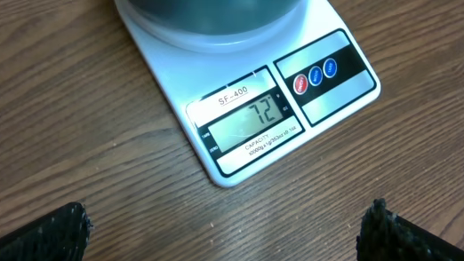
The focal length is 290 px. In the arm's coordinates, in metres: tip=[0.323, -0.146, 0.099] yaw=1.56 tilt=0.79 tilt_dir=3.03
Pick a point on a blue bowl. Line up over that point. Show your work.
Blue bowl: pixel (196, 11)
Spot straight below the gripper: (210, 217)
Offset right in the picture ≈ -0.015 m
Offset up in the picture ≈ 0.097 m
Picture right, in the arm's axes = (cos(yaw), sin(yaw)) = (cos(1.56), sin(1.56)) = (0.011, 1.000)
Picture up, in the arm's axes = (-sin(yaw), cos(yaw)) = (-1.000, 0.011)
Move = offset right * picture right + offset up * picture up = -0.015 * (0.011, 1.000) + 0.097 * (-1.000, 0.011) = (-0.097, -0.014) m
New position = tip + move = (0.323, -0.146) + (-0.097, -0.014) = (0.226, -0.160) m
Length of the move = sqrt((-0.097)^2 + (-0.014)^2) = 0.098 m
Lined up before moving (within 0.02 m)? 0.098 >= 0.02, so no
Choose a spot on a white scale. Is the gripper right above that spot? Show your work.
White scale: pixel (262, 85)
Spot straight below the gripper: (210, 217)
Offset right in the picture ≈ 0.032 m
Offset up in the picture ≈ 0.089 m
Picture right, in the arm's axes = (cos(yaw), sin(yaw)) = (cos(1.56), sin(1.56)) = (0.011, 1.000)
Picture up, in the arm's axes = (-sin(yaw), cos(yaw)) = (-1.000, 0.011)
Move = offset right * picture right + offset up * picture up = 0.032 * (0.011, 1.000) + 0.089 * (-1.000, 0.011) = (-0.089, 0.033) m
New position = tip + move = (0.323, -0.146) + (-0.089, 0.033) = (0.234, -0.113) m
Length of the move = sqrt((-0.089)^2 + 0.033^2) = 0.095 m
Lined up (within 0.02 m)? 0.095 >= 0.02, so no
